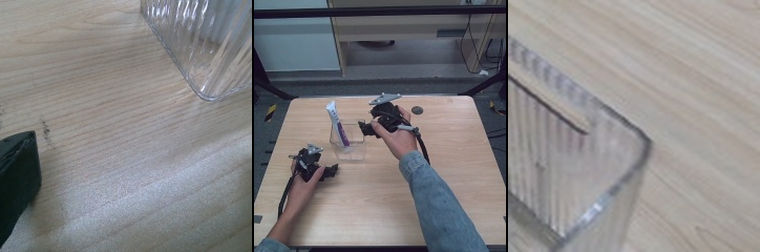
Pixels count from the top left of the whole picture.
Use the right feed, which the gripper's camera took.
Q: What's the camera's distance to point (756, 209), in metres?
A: Roughly 0.306 metres
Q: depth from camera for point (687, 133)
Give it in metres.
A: Roughly 0.335 metres
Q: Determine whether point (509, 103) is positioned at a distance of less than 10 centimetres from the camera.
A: Nope
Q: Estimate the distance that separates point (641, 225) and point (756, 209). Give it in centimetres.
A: Roughly 6.4 centimetres
